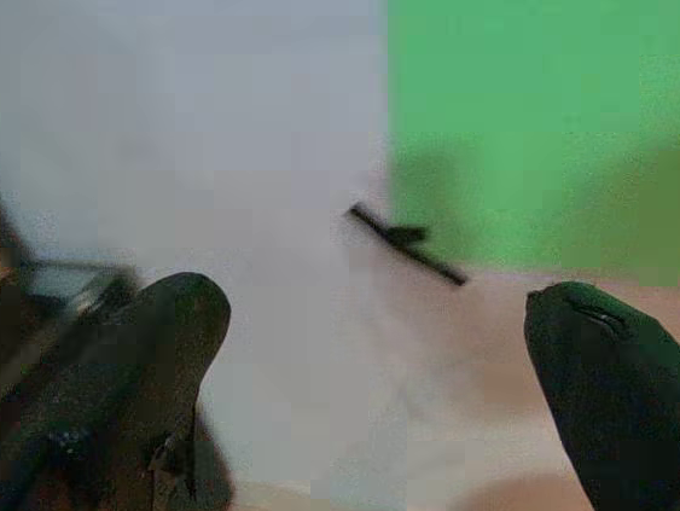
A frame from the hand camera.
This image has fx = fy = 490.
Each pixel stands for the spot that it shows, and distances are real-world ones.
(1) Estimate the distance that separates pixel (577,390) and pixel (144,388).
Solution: 0.067 m
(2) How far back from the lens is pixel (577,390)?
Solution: 0.081 m
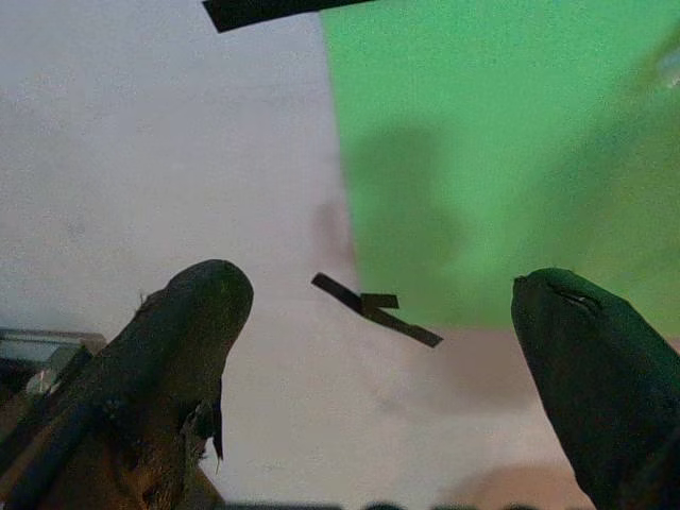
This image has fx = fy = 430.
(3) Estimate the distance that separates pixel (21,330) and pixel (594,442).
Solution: 0.577 m
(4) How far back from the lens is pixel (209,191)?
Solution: 0.317 m
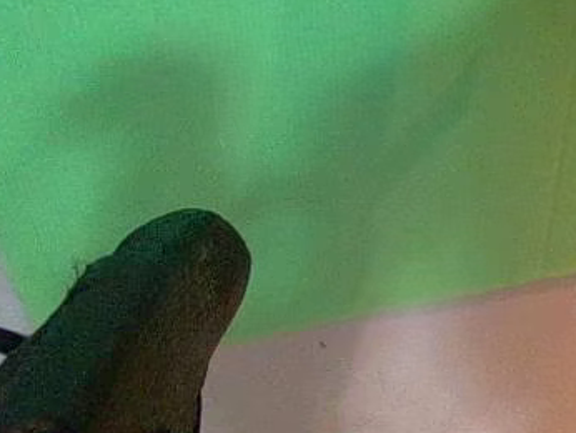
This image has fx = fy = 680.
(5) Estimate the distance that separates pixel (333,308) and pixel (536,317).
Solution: 0.143 m
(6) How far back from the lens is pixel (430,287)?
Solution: 0.397 m
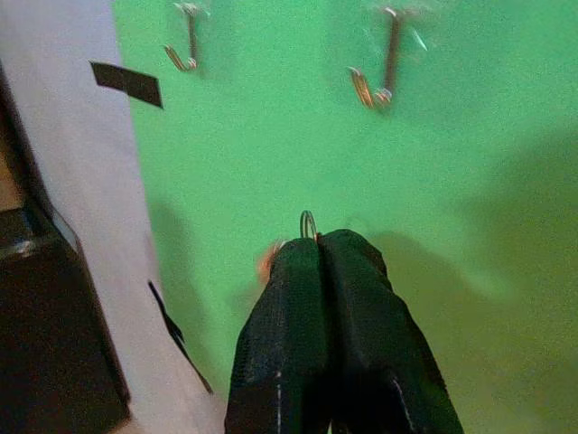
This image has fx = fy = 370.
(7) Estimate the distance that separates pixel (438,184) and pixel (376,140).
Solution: 0.024 m
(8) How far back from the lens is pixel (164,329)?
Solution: 0.374 m
